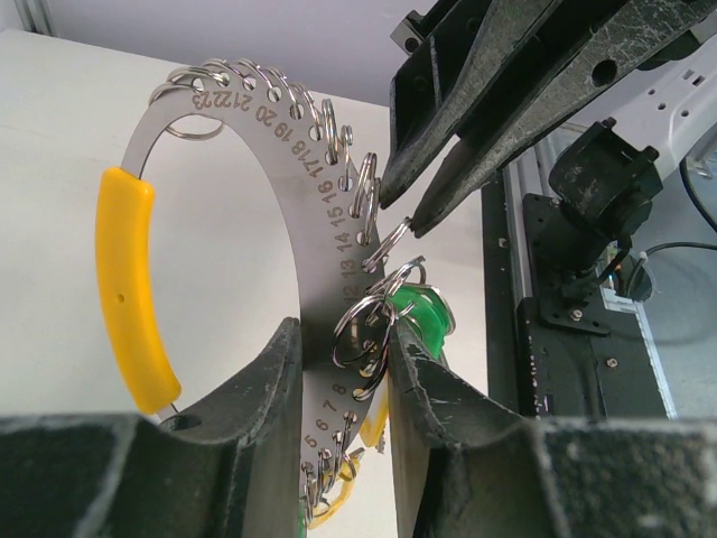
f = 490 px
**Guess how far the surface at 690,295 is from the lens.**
52.8 centimeters, roughly.

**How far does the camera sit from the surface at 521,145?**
The depth is 16.1 centimeters.

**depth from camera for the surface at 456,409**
7.8 centimeters or so.

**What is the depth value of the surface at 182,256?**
That's 46.1 centimeters.

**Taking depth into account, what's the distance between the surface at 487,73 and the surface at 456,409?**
About 11.6 centimeters.

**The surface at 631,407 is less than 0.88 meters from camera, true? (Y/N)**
Y

